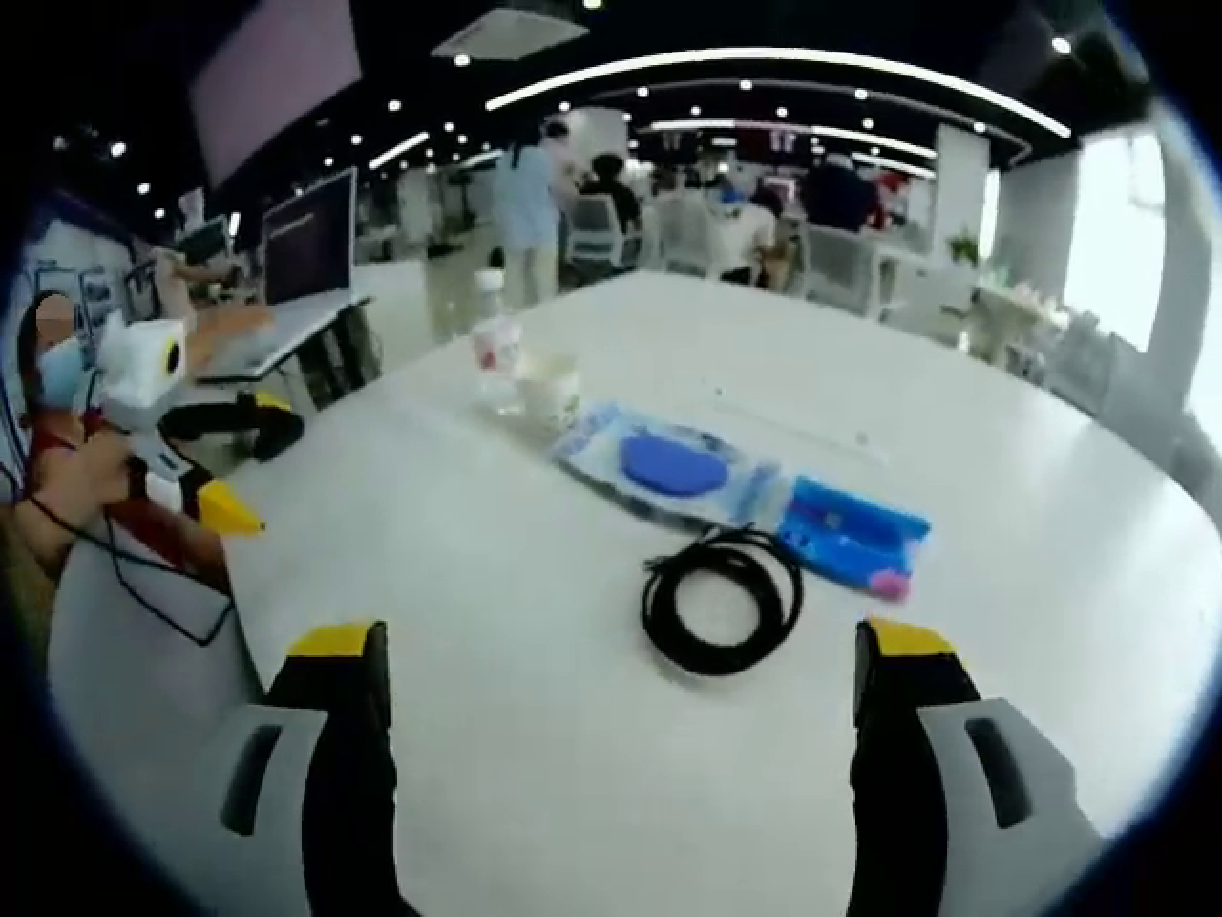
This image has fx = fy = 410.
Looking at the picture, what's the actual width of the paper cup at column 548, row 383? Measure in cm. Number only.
6.1

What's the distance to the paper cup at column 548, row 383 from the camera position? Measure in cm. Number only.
39.2

